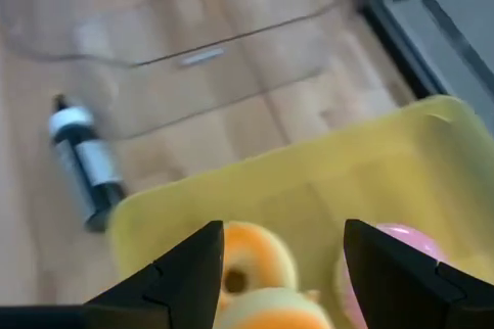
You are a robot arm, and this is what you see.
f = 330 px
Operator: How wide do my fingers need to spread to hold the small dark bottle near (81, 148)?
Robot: approx. 0.032 m
